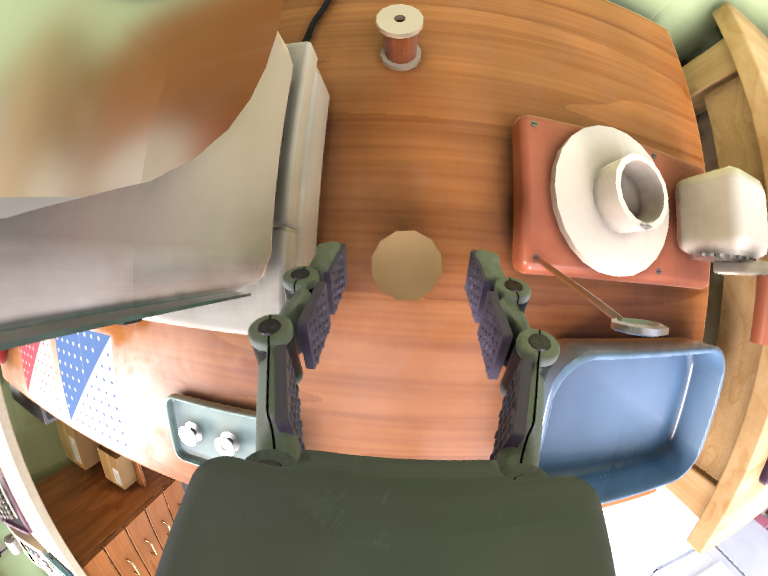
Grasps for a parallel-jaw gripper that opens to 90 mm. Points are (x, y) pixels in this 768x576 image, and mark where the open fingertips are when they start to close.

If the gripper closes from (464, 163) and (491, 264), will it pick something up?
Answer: No

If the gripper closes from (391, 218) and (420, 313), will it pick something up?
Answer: Yes

